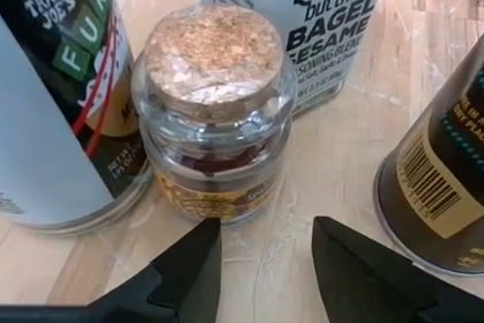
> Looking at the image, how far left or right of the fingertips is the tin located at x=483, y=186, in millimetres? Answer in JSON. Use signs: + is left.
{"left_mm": -49}
